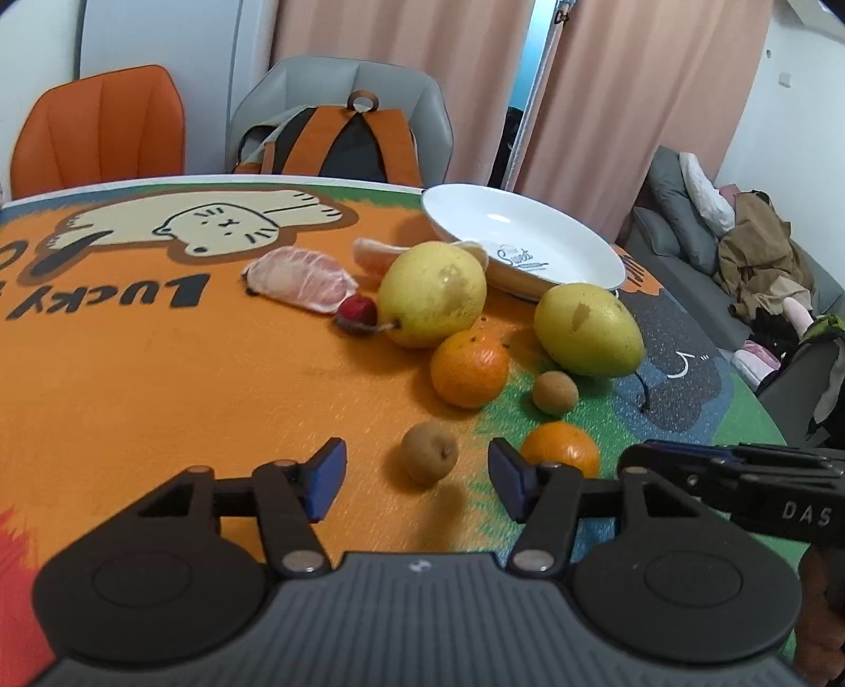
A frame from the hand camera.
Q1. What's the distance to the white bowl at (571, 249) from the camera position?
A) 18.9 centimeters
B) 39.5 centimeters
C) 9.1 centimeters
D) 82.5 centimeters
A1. B

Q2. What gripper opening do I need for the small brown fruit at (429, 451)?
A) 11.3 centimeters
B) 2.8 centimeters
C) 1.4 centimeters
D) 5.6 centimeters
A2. B

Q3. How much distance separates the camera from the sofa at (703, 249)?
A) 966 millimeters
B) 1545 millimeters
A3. B

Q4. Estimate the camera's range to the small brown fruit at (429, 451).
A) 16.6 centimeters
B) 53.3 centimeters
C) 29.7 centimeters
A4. A

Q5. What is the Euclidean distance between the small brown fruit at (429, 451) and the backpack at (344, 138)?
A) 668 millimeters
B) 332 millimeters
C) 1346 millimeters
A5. A

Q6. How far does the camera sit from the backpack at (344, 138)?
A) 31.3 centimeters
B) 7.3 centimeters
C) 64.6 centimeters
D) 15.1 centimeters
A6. C

